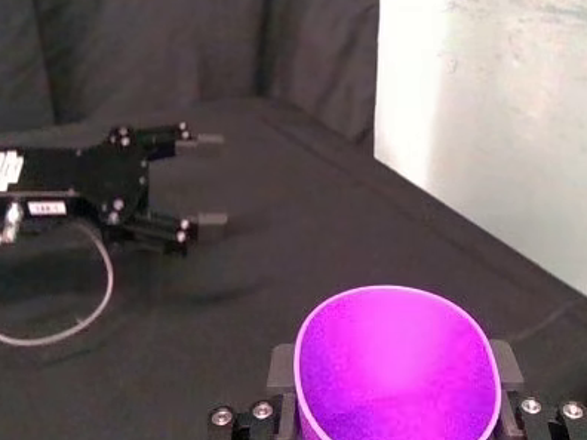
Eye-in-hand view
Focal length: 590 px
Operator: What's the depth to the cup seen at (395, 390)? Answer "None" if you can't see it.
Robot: Measured from the camera, the cup seen at (395, 390) is 174 mm away.
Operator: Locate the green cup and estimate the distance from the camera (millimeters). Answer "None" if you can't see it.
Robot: None
